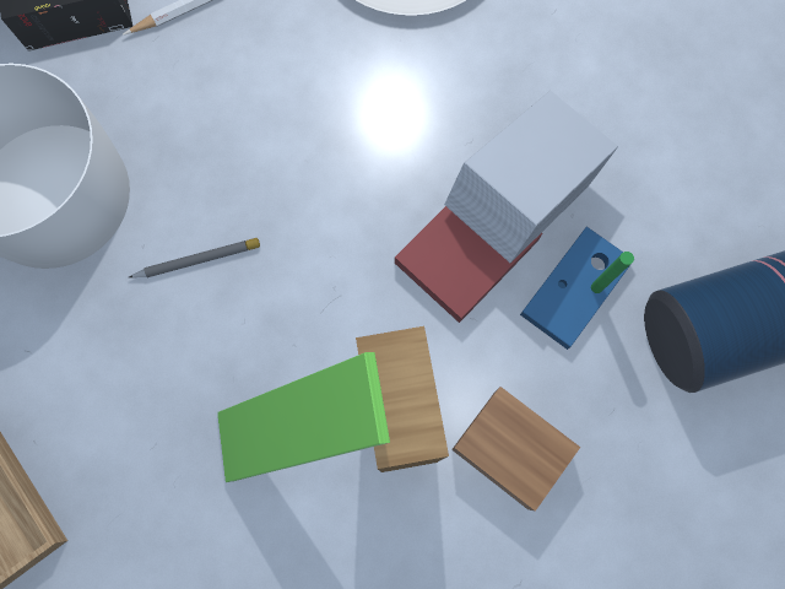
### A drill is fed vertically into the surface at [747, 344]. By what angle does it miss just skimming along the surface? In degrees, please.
60 degrees

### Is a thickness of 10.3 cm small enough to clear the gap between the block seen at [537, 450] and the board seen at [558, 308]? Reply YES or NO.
NO

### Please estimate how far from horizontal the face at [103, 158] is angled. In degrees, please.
89 degrees

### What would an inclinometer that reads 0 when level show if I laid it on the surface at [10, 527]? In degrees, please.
0 degrees

